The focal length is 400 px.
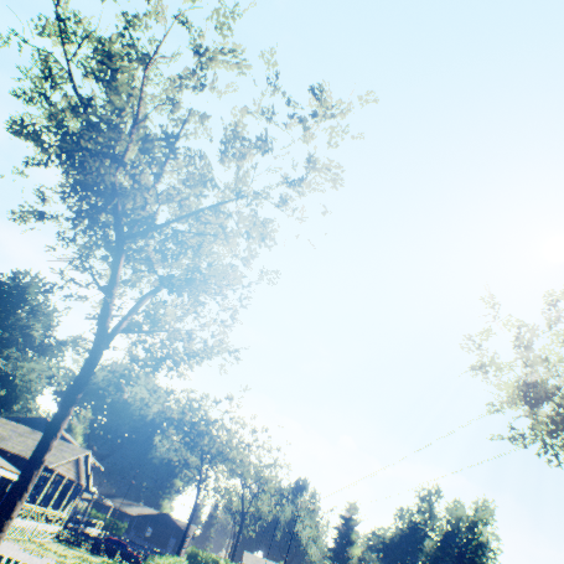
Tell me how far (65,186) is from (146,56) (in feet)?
26.1

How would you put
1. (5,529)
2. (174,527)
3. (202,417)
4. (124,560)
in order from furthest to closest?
1. (174,527)
2. (202,417)
3. (124,560)
4. (5,529)

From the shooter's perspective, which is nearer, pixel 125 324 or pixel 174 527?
pixel 125 324

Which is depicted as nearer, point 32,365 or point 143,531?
point 32,365

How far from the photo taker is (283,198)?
51.1 ft

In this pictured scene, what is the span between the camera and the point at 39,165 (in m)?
22.0

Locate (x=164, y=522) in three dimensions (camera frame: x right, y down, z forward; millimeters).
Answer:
(-22485, 46033, 73598)

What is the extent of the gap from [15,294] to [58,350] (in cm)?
1104

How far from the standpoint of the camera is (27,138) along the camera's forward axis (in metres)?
23.4

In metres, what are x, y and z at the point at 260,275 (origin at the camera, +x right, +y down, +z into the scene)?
(-0.85, -0.21, 16.01)

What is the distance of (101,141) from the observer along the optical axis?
1450 centimetres

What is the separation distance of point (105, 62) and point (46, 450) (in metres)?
14.6

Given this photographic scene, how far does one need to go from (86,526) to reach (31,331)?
30.8 m

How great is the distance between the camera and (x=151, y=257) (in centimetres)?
2593

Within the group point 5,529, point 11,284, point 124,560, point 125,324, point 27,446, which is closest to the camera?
point 5,529

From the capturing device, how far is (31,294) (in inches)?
2494

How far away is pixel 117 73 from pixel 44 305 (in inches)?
2256

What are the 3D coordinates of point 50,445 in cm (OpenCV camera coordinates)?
(-831, 590, 1396)

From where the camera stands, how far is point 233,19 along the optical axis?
1672 centimetres

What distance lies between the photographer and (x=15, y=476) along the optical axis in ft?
76.9

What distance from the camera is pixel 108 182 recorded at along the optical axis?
58.7ft

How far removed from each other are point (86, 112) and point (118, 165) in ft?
7.18

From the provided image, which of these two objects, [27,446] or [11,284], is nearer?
[27,446]
